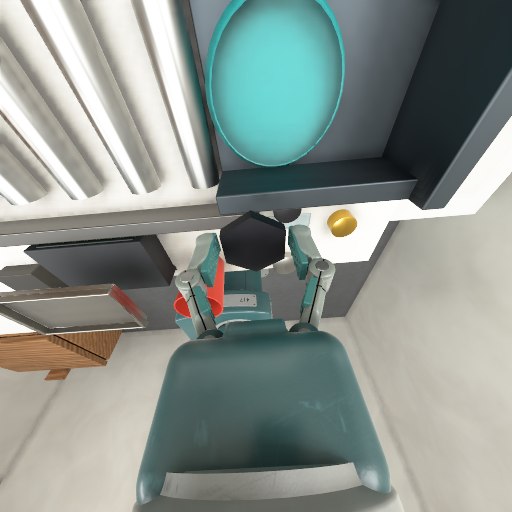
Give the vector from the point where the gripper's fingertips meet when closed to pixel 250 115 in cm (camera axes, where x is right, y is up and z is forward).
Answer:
(-0.4, 12.5, 5.2)

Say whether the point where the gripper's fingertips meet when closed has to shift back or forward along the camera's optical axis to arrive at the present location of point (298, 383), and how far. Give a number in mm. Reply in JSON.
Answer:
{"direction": "back", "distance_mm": 72}

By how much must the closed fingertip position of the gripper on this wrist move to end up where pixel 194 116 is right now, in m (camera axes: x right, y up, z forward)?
(-0.052, 0.114, 0.038)

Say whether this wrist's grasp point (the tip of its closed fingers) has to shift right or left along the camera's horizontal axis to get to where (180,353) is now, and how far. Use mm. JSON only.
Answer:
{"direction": "left", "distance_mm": 22}

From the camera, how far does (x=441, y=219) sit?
1.040 metres

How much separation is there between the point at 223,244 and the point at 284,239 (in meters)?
0.039

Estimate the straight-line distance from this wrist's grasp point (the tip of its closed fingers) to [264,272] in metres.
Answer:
0.870

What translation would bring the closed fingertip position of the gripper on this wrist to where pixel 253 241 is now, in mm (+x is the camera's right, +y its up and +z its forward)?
(0, 2, -6)

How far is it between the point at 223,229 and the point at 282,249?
1.60 inches

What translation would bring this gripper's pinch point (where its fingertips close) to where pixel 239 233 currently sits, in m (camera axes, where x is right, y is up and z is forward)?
(-0.008, 0.006, -0.010)

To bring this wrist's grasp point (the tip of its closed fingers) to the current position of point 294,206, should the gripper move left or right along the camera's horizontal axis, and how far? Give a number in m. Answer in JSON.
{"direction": "right", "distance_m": 0.038}

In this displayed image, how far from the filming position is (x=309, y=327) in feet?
0.232

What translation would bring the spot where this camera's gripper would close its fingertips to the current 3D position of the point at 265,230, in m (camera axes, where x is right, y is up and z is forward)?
(0.007, 0.008, -0.010)

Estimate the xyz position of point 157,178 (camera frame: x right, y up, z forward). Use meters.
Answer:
(-0.112, 0.088, 0.209)

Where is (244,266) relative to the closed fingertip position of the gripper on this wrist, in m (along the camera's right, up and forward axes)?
(-0.007, -0.015, 0.011)

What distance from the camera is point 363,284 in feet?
6.200

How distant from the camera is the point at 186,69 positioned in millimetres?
140

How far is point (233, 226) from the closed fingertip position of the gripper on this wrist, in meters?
0.019

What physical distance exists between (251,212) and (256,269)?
0.143 ft

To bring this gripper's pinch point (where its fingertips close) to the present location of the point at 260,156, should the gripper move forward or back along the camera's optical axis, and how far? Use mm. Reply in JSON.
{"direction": "forward", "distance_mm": 77}
